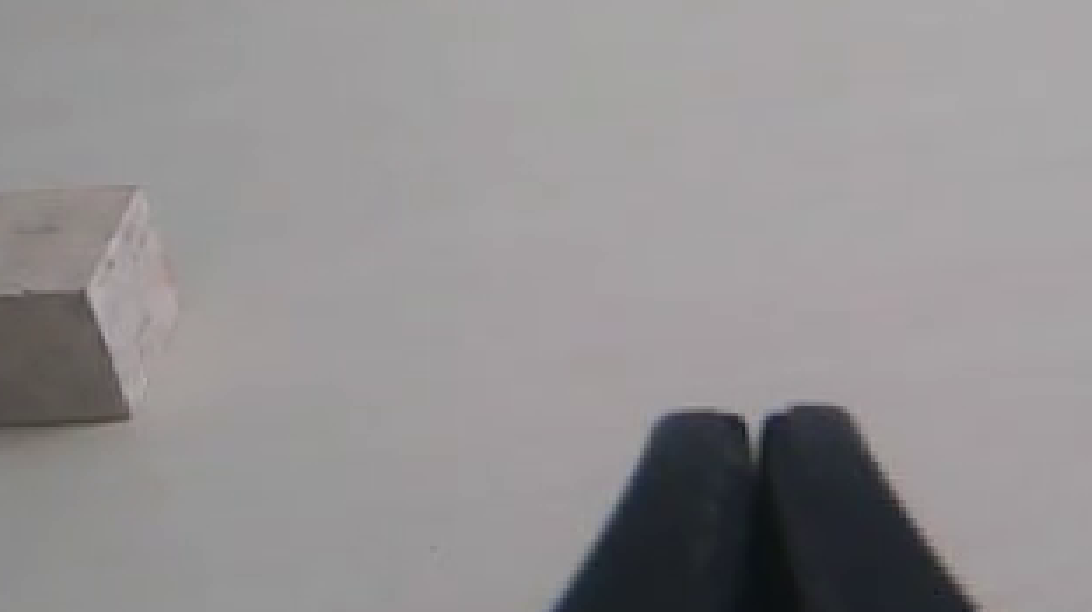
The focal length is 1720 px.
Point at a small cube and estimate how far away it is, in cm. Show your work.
Location: (50, 302)
Edges: (39, 194), (51, 421)
Apparent size = √((51 − 39)² + (421 − 194)²) = 227 px
Physical size ≈ 5.1 cm
Depth = focal length × physical size / apparent size = 1720 × 5.1 / 227 = 38.6 cm
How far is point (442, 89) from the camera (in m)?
0.499
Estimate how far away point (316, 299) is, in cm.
42.3
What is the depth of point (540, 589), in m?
0.342
